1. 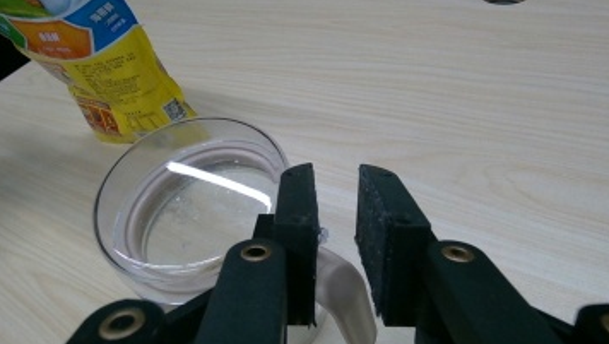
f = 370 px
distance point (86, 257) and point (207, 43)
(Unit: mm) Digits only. 281
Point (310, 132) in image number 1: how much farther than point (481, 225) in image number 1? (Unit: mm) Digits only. 81
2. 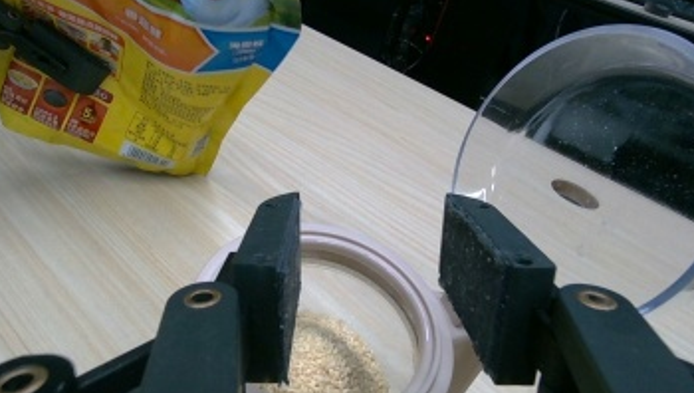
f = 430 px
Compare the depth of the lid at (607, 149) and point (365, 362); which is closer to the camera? lid at (607, 149)
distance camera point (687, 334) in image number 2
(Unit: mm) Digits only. 315
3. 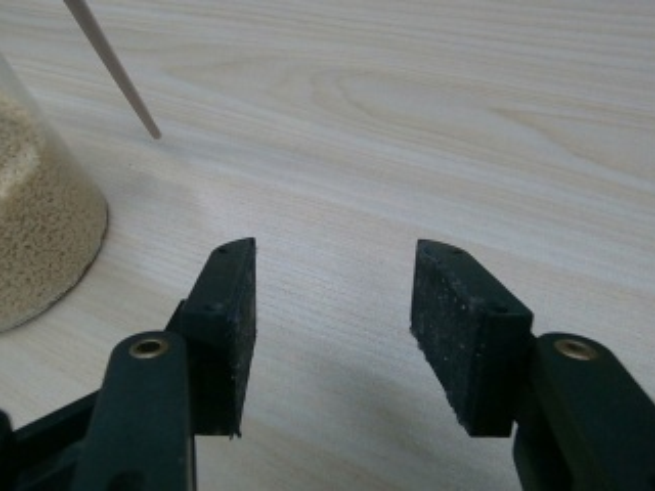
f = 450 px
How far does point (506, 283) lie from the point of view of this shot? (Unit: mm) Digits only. 148
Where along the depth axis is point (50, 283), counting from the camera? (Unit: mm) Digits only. 142
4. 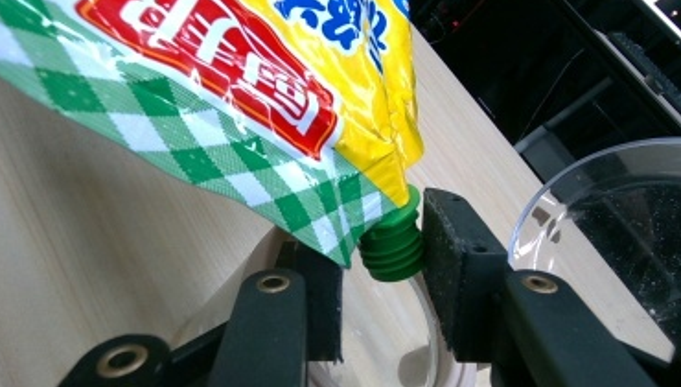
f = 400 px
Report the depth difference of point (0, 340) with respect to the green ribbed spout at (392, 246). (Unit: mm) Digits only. 49
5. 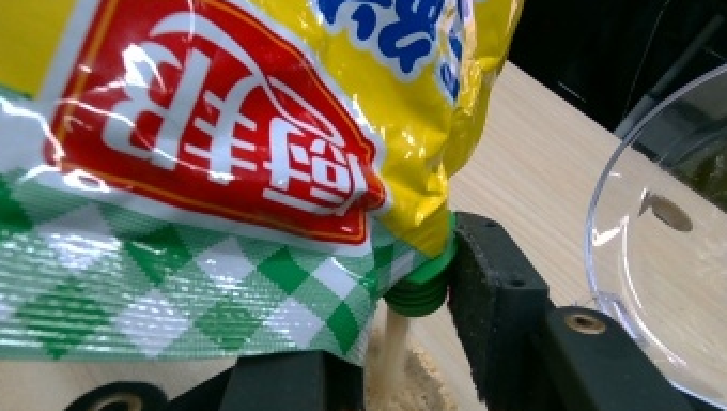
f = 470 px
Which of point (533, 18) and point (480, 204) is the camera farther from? point (533, 18)
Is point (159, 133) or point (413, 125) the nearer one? point (159, 133)
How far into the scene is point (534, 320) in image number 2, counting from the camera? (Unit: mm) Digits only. 75
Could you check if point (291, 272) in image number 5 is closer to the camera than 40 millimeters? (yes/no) no
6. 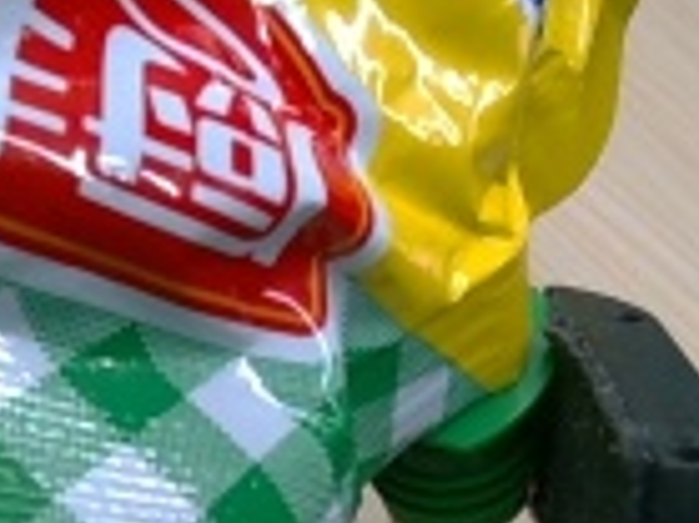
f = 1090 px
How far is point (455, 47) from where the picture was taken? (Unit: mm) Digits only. 78
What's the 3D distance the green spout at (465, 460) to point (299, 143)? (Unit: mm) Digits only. 36
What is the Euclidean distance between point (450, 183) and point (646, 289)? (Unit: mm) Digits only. 276
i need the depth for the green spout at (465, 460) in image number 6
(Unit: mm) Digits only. 92
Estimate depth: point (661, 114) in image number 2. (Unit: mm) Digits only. 114
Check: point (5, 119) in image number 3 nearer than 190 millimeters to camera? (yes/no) yes
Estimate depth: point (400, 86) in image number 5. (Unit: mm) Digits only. 76
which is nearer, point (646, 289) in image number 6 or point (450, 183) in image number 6 point (450, 183) in image number 6
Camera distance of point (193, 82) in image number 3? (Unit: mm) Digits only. 215
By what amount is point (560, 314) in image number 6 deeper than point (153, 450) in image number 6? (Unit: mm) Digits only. 38
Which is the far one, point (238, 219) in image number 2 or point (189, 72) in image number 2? point (238, 219) in image number 2
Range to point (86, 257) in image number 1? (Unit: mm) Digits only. 264
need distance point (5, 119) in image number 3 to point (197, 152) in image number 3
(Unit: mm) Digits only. 79
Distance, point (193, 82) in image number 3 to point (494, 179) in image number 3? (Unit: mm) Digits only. 147
